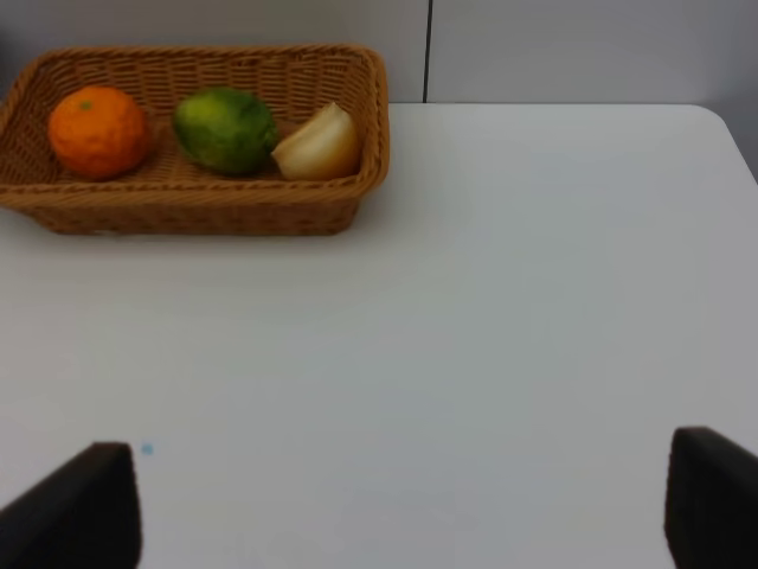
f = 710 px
(1) What's the horizontal offset of the orange-tan basket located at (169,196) from the tool tip in this view, in inches?
Solution: Left: 5.6 in
(2) What is the depth gap between the gripper fingertips and the orange-tan basket, along the approach direction only, in inches?
Solution: 14.6 in
